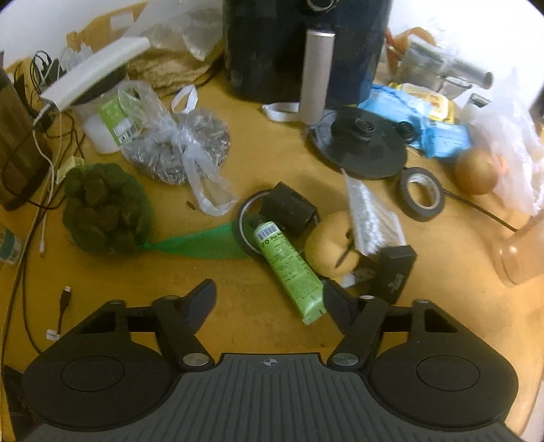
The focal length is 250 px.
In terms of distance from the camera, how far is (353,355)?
0.204 feet

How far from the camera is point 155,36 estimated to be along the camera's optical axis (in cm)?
32.3

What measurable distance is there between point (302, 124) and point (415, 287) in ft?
0.91

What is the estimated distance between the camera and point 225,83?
1.359ft

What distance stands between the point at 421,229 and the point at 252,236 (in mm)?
215

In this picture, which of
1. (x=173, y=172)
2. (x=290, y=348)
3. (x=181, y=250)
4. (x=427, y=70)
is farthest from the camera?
(x=427, y=70)

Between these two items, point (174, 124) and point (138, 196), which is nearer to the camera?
point (138, 196)

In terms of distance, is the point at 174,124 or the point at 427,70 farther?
the point at 427,70

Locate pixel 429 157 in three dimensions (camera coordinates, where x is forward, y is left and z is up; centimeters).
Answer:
(33.0, -25.3, 11.0)

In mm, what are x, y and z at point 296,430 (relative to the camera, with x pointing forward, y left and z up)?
(38, -5, -40)

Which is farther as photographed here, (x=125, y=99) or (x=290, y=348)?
(x=125, y=99)

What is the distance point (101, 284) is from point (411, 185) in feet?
1.38

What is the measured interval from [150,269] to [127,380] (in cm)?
22.1

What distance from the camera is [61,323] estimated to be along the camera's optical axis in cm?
20.4

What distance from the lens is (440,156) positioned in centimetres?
32.7

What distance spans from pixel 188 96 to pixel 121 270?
30.3 centimetres

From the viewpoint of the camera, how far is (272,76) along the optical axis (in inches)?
12.91

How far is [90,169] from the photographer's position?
0.25 meters

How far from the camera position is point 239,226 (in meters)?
0.27

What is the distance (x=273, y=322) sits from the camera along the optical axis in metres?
0.23

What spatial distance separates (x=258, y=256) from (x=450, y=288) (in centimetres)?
23.9

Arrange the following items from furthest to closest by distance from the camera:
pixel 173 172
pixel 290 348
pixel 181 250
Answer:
pixel 173 172, pixel 181 250, pixel 290 348

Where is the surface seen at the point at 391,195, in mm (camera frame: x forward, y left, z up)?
(305, -161, 42)
